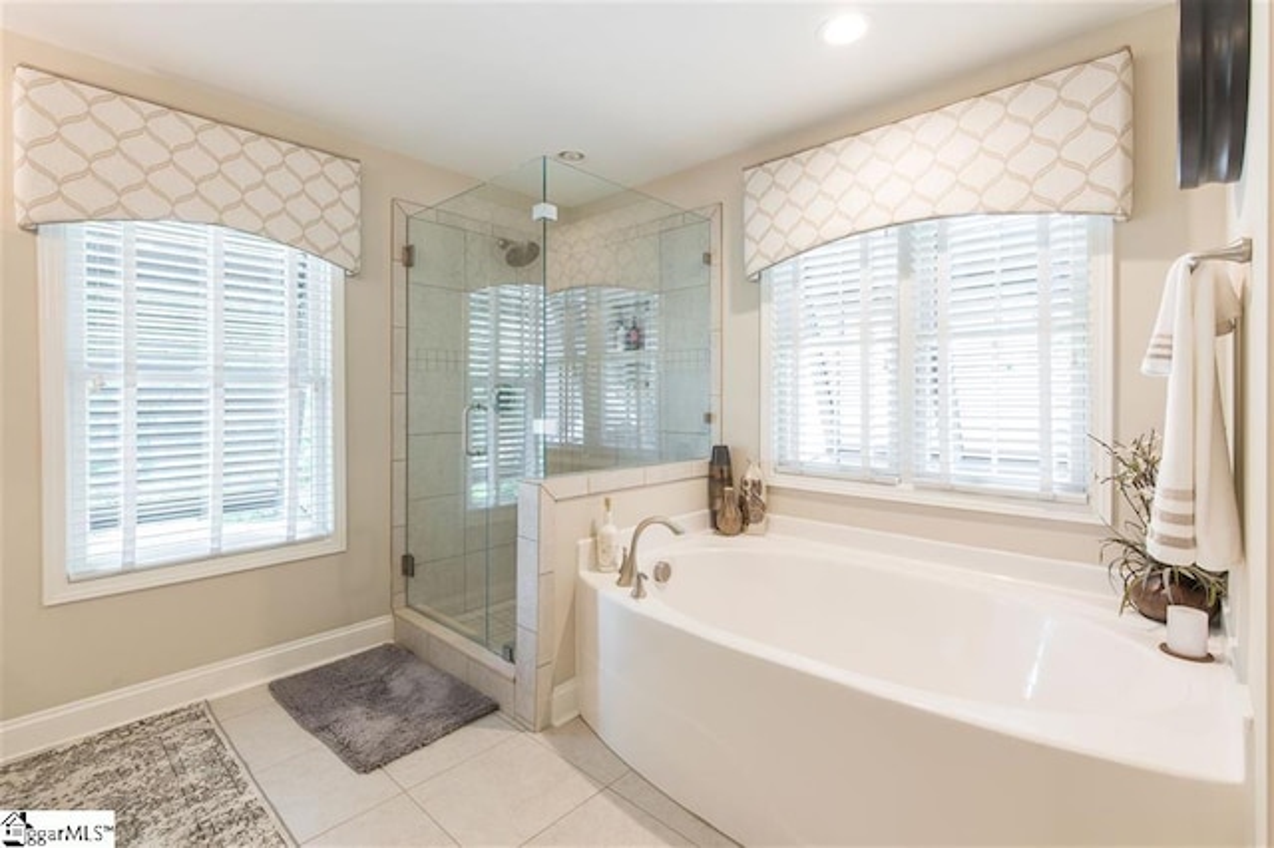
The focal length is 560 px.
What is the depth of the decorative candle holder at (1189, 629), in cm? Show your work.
Opposite edges: (1186, 606), (1186, 659)
Real span ≈ 14.3 cm
Apparent span = 659 - 606 = 53 px
Distance from the camera = focal length × real span / apparent span = 560 × 14.3 / 53 = 151.1 cm
